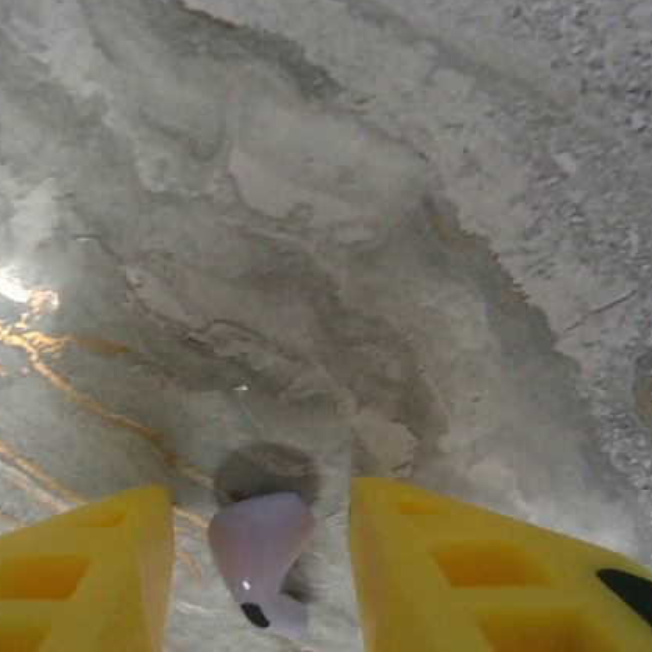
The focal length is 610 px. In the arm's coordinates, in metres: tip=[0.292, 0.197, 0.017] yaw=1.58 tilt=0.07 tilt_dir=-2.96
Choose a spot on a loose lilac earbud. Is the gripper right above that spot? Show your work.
Loose lilac earbud: at (259, 548)
Where the gripper would land: (260, 508)
Gap right in the image ≈ 0.000 m
Gap up in the image ≈ -0.004 m
Image right, in the arm's axes = (cos(yaw), sin(yaw)) = (cos(1.58), sin(1.58)) = (-0.009, 1.000)
Image up, in the arm's axes = (-sin(yaw), cos(yaw)) = (-1.000, -0.009)
Move = gap right × image right + gap up × image up = 0.000 × (-0.009, 1.000) + (-0.004) × (-1.000, -0.009) = (0.004, 0.000) m
New position = tip + move = (0.292, 0.197) + (0.004, 0.000) = (0.296, 0.197) m
Length of the move = √(0.004² + 0.000²) = 0.004 m
Lined up (within 0.02 m)? 0.004 < 0.02, so yes
